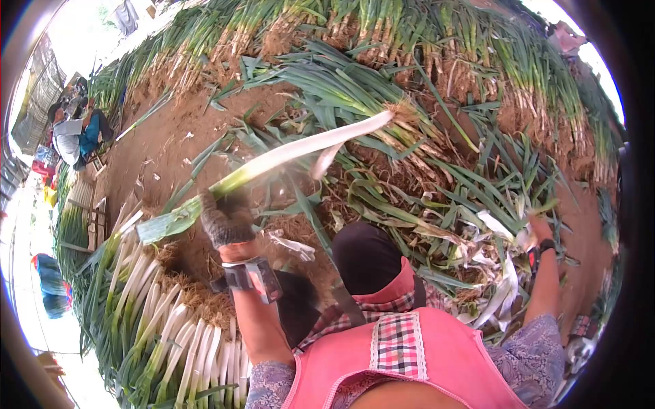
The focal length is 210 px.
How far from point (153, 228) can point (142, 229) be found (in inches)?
2.39

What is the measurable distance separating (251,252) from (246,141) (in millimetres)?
761

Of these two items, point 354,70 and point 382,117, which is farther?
point 354,70

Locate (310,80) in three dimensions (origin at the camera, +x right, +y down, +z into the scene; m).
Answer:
(-0.016, -0.505, 0.810)

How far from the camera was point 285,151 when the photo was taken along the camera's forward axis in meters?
0.313

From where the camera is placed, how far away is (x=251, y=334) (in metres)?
0.266

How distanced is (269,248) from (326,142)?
1.893ft

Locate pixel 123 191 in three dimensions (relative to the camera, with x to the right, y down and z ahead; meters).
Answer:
(-1.399, -0.038, 1.061)

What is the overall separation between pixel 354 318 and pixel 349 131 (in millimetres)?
324

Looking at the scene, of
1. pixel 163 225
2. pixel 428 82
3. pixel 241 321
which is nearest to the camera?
pixel 241 321

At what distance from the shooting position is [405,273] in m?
0.360

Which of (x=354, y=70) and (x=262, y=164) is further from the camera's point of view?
(x=354, y=70)

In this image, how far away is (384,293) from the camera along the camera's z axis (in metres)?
0.343

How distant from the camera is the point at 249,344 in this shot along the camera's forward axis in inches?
10.30

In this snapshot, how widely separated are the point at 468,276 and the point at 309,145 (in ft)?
2.498

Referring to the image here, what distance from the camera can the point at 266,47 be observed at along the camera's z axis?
947mm

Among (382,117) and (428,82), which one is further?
(428,82)

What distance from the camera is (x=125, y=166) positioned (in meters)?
1.133

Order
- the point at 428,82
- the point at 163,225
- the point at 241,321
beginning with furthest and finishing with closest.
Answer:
the point at 428,82 → the point at 163,225 → the point at 241,321

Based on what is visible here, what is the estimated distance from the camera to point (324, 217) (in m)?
0.783

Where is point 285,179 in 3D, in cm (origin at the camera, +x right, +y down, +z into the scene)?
(-11.5, -6.8, 84.5)

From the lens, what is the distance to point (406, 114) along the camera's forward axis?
794 millimetres

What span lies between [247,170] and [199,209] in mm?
110
